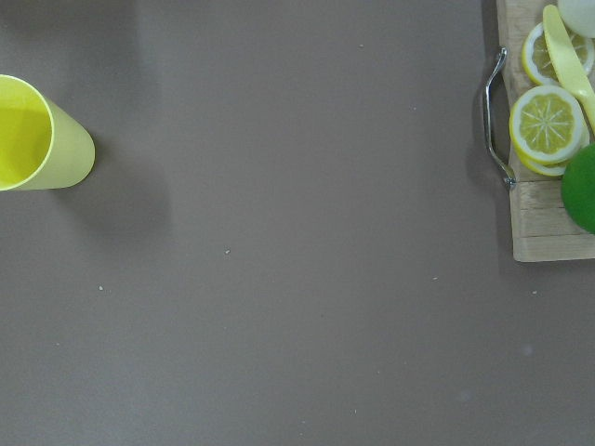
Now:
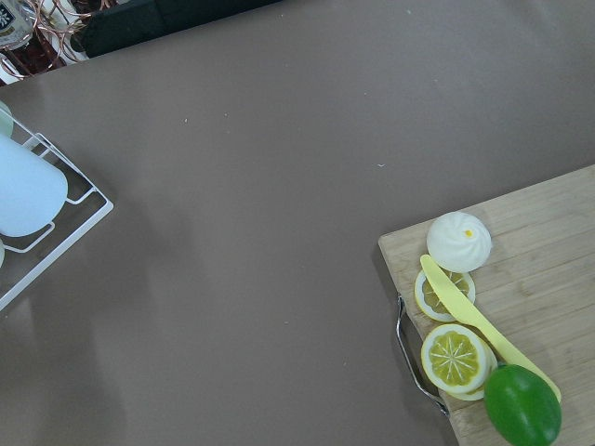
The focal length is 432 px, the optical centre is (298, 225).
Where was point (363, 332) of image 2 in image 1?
[446, 80]
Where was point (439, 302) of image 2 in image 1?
[548, 63]
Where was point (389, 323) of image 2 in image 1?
[478, 80]
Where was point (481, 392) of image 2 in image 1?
[561, 168]
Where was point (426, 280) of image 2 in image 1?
[542, 35]
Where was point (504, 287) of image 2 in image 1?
out of view
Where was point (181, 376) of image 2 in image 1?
[229, 73]
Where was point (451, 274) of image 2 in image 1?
[573, 36]
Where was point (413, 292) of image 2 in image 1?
[521, 45]
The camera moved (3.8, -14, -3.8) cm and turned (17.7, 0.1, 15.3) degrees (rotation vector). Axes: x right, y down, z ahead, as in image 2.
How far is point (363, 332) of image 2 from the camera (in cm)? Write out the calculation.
Match in image 1: (446, 80)
Lens distortion: small
Without the rotation = (446, 80) rotated by (-17.7, -0.1, -15.3) degrees = (412, 186)
Disparity in y = 186 - 332 = -146 px
Pixels from centre = 186 - 225 = -39 px
Depth = (focal length * move down - pixels from centre * move ahead) / disparity = (432 * (-14) - (-39) * (-3.8)) / (-146) = (-6048 - 148.2) / (-146) = -6196.2 / (-146) = 42.4 cm
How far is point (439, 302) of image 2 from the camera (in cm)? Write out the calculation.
Match in image 1: (548, 63)
Lens distortion: small
Without the rotation = (548, 63) rotated by (-17.7, -0.1, -15.3) degrees = (496, 148)
Disparity in y = 148 - 302 = -154 px
Pixels from centre = 148 - 225 = -77 px
Depth = (focal length * move down - pixels from centre * move ahead) / disparity = (432 * (-14) - (-77) * (-3.8)) / (-154) = (-6048 - 292.6) / (-154) = -6340.6 / (-154) = 41.2 cm
